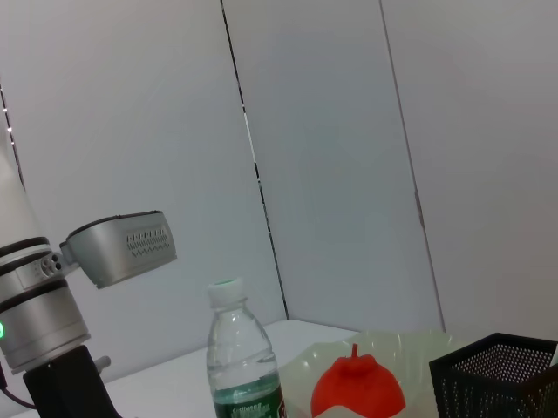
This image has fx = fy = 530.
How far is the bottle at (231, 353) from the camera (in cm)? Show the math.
Physical size ≈ 5.4 cm
Endpoints: (207, 358), (270, 346)
Size in the image = √((270 − 207)² + (358 − 346)²) = 64 px
Distance = focal length × physical size / size in the image = 530 × 5.4 / 64 = 44.7 cm
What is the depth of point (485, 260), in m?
0.619
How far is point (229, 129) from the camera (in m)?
0.999
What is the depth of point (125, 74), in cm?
90.9
